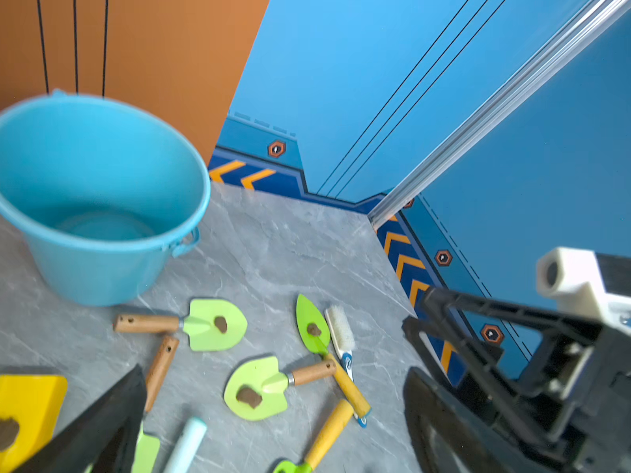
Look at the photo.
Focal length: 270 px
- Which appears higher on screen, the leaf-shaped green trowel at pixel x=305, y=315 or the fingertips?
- the leaf-shaped green trowel at pixel x=305, y=315
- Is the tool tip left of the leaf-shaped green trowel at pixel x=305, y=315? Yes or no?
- yes
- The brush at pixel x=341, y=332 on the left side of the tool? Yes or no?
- no
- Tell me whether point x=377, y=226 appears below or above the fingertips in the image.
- above
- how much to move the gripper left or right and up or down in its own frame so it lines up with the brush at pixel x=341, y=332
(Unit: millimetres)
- 124 millimetres to the right, 297 millimetres down
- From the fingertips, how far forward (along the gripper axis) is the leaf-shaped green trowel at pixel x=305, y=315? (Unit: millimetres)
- 329 millimetres
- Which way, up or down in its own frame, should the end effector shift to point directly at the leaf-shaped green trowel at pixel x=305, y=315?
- down
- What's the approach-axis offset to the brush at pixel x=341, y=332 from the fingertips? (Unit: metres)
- 0.306 metres
